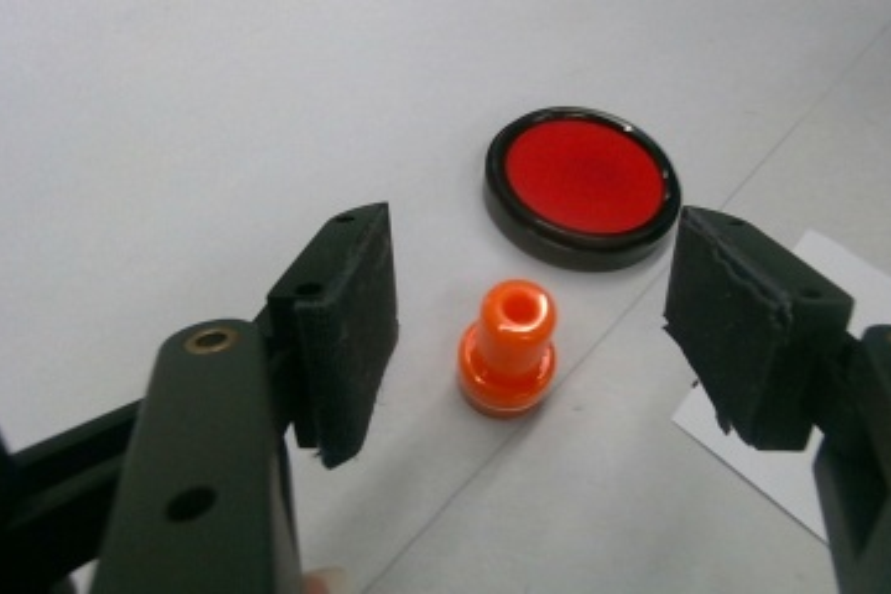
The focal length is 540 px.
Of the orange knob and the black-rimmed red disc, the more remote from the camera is the black-rimmed red disc.
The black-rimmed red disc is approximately 66mm in width.
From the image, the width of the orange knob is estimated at 24mm.
